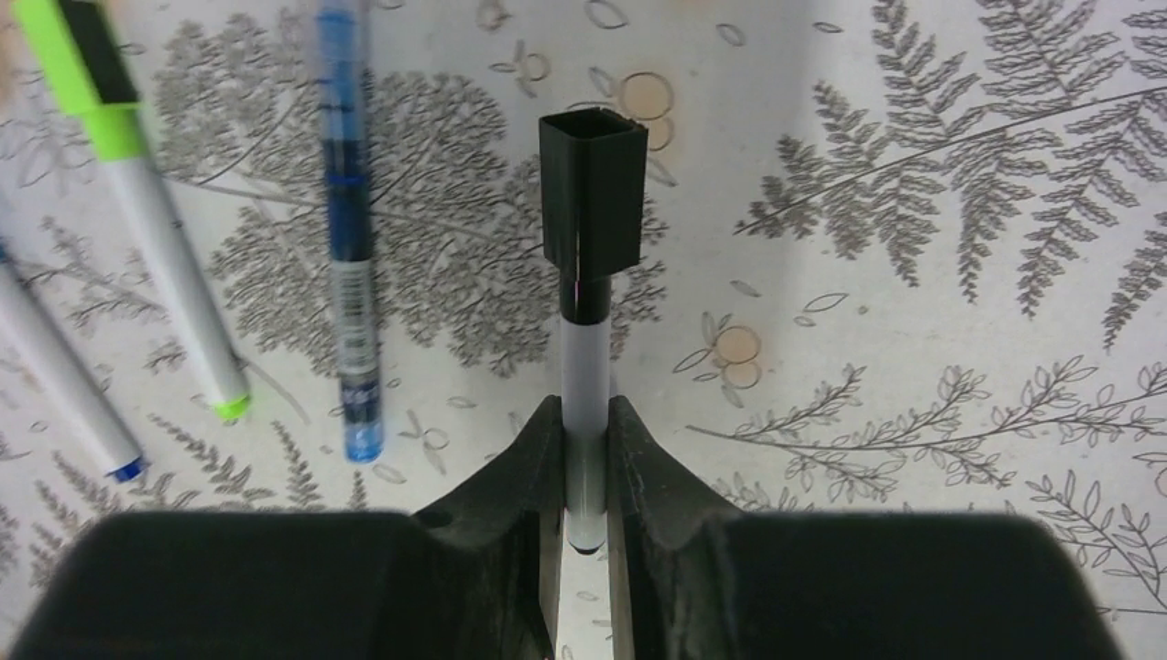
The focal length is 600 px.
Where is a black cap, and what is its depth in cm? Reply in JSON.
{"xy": [593, 143], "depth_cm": 8.4}
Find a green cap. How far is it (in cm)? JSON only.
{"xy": [75, 68], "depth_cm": 13.2}
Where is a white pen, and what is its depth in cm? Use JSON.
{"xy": [46, 354], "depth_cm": 17.4}
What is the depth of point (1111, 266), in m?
0.122
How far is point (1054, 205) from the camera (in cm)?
11.9
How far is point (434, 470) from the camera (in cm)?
17.1
